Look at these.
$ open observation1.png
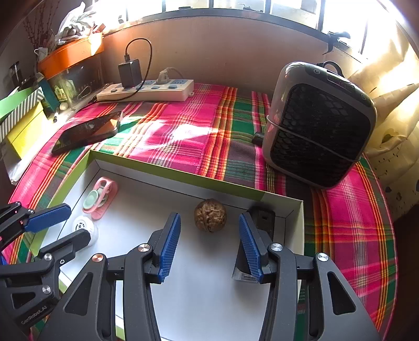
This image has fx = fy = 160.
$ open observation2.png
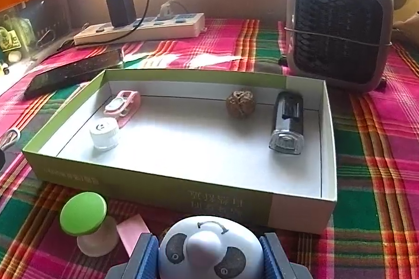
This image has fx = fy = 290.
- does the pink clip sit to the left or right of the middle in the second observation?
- Left
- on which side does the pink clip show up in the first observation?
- Left
